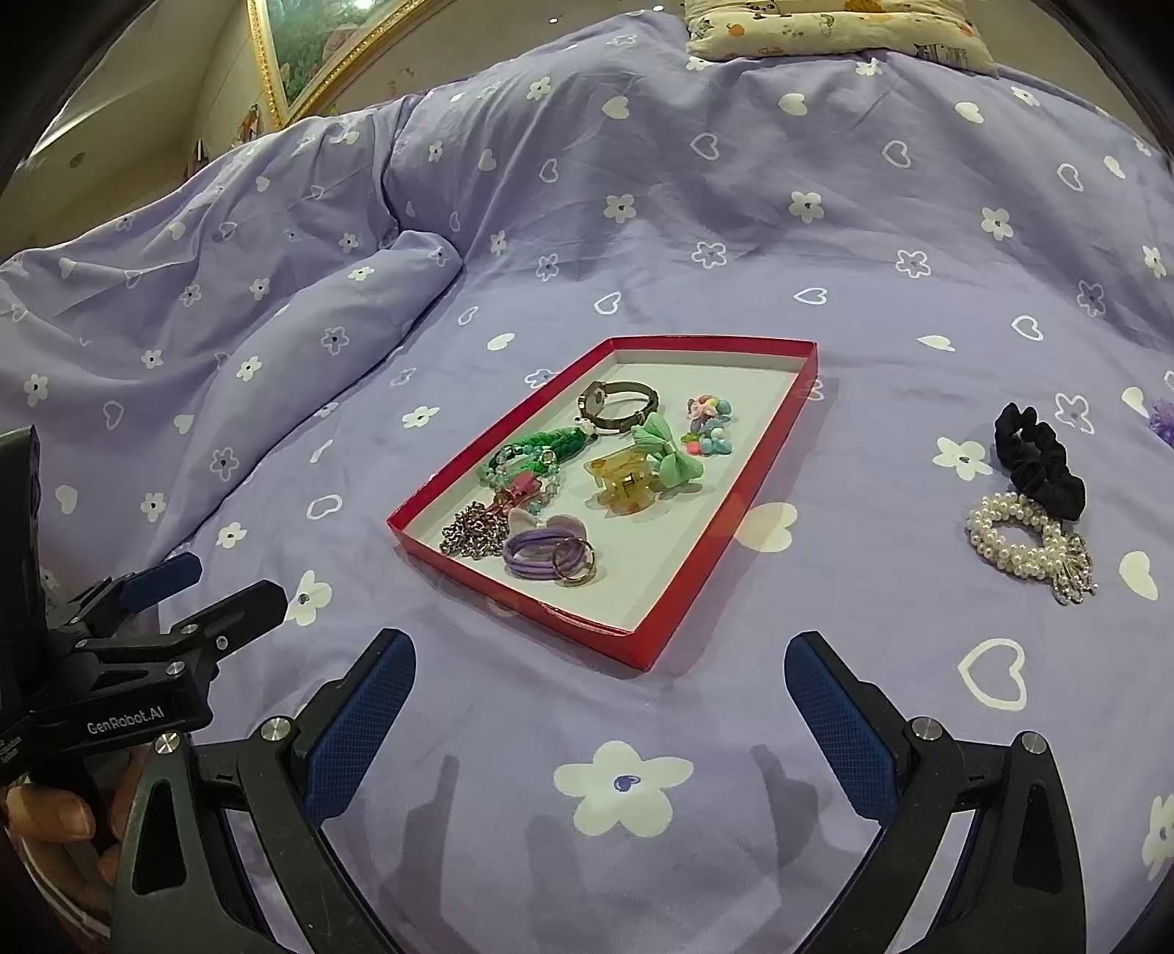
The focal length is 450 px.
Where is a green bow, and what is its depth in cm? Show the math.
Pixel: (674, 468)
Opposite edges: (642, 424), (687, 480)
Span in pixels = √((687 - 642)² + (480 - 424)²) = 72 px
Physical span ≈ 4.3 cm
Distance from the camera = focal length · physical span / span in pixels = 450 · 4.3 / 72 = 26.9 cm
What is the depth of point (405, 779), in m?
0.147
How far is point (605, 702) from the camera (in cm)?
17.0
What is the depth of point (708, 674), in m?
0.170
